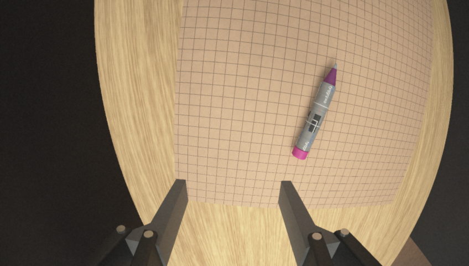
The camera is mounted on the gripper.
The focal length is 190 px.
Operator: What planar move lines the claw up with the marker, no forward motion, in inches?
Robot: 3.2 right, then 1.6 up
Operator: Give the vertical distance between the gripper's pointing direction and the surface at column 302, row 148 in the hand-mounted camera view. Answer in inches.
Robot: 0.2 up
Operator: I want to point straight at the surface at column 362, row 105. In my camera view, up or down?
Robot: up
